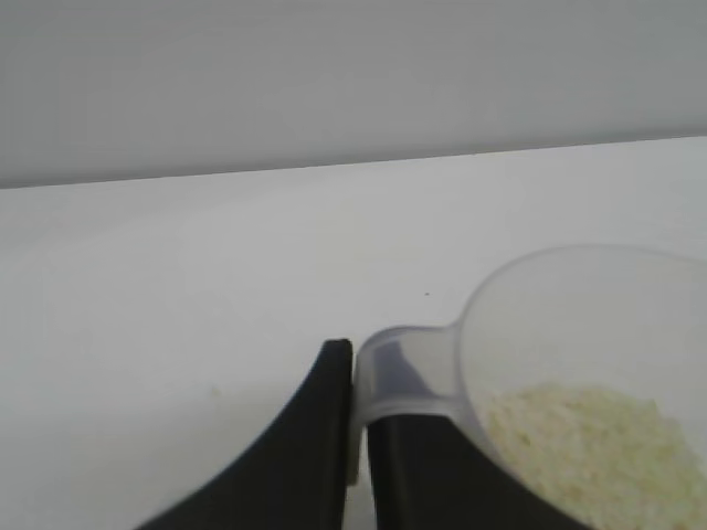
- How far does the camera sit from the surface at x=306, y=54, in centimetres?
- 27.7cm
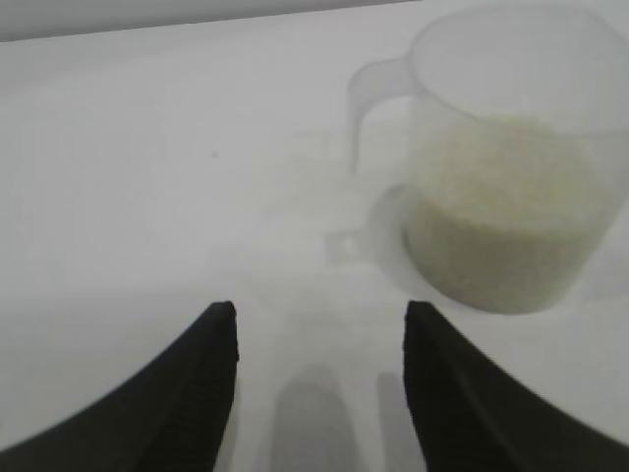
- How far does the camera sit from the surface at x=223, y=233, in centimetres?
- 20.4cm
